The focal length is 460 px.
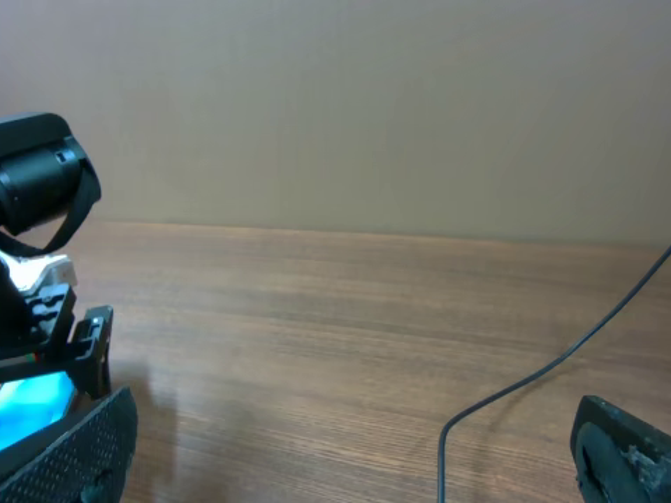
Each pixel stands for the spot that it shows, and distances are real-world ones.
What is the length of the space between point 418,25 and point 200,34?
289 mm

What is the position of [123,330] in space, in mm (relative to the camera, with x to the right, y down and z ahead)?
(-219, 82, 479)

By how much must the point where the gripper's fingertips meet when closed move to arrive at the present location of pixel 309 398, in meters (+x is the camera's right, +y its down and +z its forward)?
(-0.024, 0.083, 0.267)

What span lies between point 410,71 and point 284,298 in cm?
30.8

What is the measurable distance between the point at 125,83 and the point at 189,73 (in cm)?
11.3

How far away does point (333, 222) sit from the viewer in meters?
0.672

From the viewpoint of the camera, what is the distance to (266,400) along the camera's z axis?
0.365 meters

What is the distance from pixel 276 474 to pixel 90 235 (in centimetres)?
59.8

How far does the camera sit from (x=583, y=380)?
13.74 inches

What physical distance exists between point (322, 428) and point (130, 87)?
1.906ft

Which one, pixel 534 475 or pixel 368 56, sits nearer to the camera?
pixel 534 475

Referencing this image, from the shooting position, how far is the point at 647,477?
0.227ft

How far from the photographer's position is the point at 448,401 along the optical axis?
0.344 meters

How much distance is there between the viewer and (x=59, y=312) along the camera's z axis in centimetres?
31.5

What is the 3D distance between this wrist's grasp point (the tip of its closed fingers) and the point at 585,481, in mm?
48

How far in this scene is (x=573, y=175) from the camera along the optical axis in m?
0.536

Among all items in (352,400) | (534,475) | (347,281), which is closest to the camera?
(534,475)

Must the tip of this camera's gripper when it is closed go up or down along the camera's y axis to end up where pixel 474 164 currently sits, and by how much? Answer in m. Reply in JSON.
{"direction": "up", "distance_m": 0.146}

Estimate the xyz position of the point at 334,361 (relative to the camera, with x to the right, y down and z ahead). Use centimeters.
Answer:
(0.0, 9.7, 40.1)

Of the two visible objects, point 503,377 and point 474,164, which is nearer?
point 503,377

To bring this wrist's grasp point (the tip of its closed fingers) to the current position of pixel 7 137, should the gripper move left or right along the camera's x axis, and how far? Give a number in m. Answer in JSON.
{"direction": "left", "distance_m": 0.190}

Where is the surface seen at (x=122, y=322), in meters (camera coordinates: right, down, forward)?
(-0.228, 0.076, 0.494)

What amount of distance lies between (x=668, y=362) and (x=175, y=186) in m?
0.674

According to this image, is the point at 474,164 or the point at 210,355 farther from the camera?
the point at 474,164

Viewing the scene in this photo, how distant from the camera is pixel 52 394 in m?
0.346

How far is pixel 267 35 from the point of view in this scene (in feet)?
1.893

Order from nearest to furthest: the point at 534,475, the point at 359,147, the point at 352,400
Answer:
the point at 534,475 < the point at 352,400 < the point at 359,147
